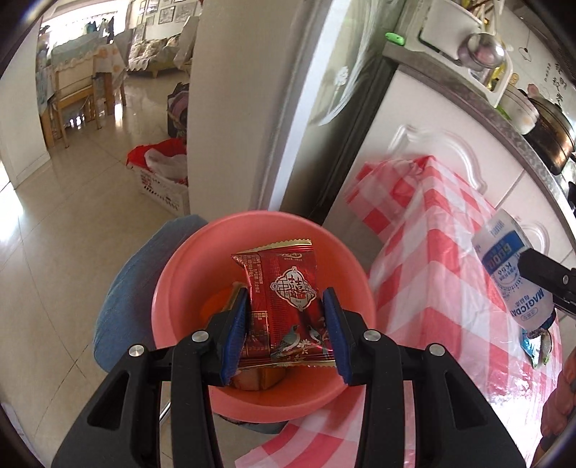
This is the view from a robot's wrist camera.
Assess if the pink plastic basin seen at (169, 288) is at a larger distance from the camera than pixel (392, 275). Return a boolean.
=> false
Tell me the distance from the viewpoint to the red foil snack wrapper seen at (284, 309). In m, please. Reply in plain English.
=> Depth: 0.109 m.
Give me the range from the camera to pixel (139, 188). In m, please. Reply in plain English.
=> Maybe 0.876 m.
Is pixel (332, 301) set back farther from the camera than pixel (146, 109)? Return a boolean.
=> false
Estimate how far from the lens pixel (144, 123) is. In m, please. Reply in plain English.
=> I'd estimate 1.357 m.
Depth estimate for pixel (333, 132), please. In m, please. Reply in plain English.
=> About 0.559 m.
